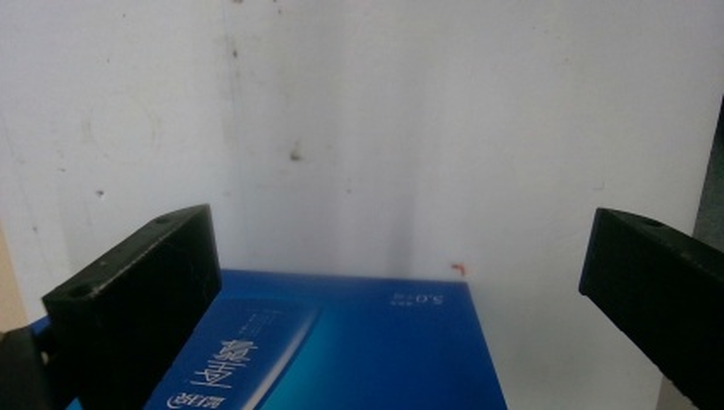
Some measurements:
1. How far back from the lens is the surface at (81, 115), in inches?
That's 10.3 in.
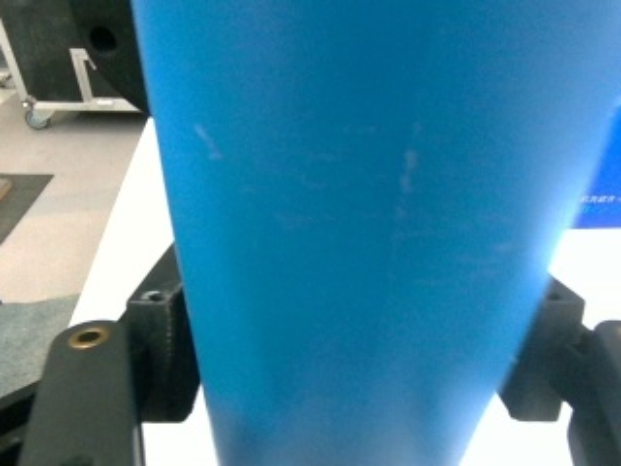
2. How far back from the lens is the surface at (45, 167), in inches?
That's 65.7 in.
